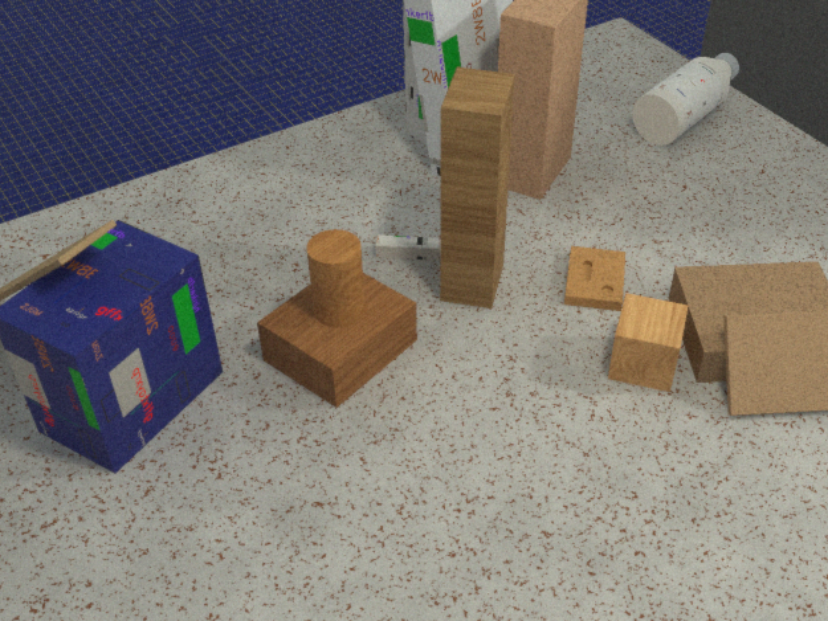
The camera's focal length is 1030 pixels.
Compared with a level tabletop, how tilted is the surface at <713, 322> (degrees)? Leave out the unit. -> 0
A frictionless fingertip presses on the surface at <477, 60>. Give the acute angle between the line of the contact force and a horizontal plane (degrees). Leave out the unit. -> 10
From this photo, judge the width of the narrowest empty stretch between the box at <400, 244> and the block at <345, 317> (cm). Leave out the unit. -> 5.7
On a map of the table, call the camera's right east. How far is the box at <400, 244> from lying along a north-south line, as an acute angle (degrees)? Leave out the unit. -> 84
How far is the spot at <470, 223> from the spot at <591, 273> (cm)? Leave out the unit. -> 13.6
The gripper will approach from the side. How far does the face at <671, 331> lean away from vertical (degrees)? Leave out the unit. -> 90
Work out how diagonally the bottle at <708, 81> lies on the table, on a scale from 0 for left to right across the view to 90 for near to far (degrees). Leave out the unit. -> 48
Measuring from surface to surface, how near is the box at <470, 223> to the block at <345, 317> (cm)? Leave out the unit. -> 4.8
